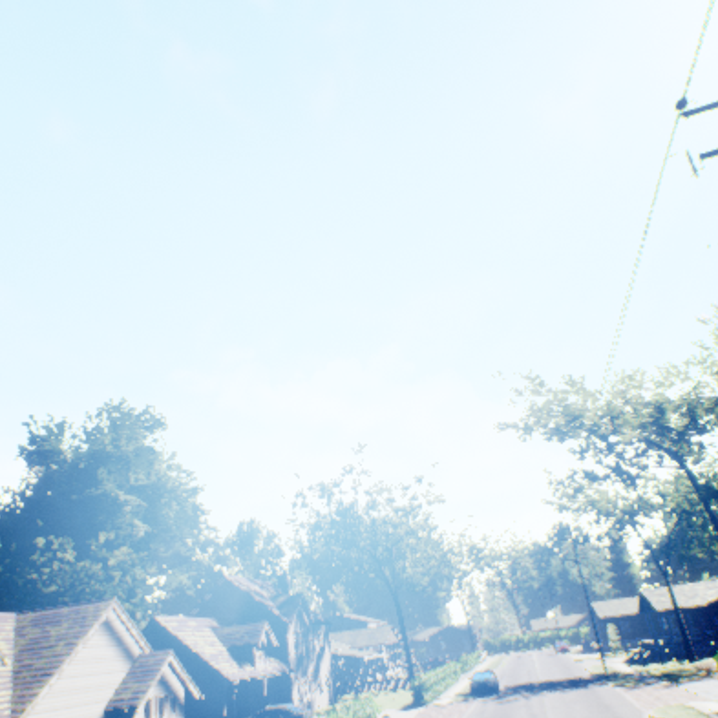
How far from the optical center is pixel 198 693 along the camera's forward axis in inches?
1057

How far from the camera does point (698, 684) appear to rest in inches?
1351

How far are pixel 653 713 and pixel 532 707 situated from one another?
8456 millimetres

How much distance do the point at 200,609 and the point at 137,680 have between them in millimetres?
22995

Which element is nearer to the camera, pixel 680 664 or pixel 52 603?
pixel 680 664

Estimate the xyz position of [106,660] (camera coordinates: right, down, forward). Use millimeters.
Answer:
(-11214, 13454, 23801)

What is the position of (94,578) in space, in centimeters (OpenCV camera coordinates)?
(-2701, 2255, 5557)

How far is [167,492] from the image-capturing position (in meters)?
74.2

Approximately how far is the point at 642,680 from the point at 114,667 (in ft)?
114

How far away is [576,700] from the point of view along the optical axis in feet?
109

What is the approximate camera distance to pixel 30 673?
20.7 meters

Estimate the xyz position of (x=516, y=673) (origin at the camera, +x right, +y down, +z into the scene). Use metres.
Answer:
(16.22, 33.14, 57.96)

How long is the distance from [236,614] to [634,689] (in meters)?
29.0

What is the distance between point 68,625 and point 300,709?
17093mm

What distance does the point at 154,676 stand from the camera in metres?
24.0

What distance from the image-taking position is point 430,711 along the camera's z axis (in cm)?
3538

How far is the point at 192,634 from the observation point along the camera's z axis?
120ft

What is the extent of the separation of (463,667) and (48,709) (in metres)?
58.0

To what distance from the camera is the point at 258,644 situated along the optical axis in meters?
37.1
